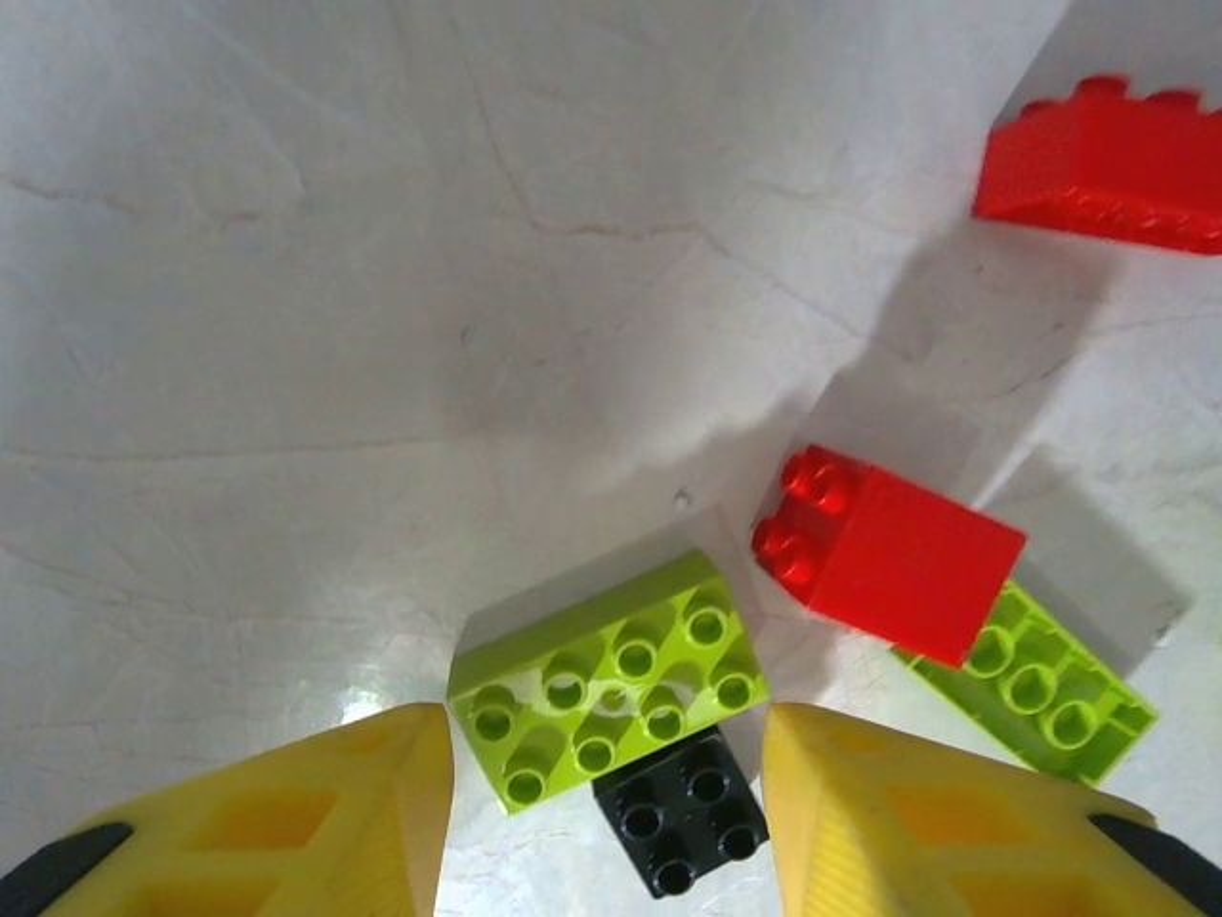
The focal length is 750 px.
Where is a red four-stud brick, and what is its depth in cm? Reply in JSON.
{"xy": [890, 554], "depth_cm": 14.8}
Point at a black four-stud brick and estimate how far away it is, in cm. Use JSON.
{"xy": [682, 816], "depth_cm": 16.5}
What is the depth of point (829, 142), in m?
0.164
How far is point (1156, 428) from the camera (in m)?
0.186
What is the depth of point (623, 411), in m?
0.169
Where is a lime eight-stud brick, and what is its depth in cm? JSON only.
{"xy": [608, 703], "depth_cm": 15.8}
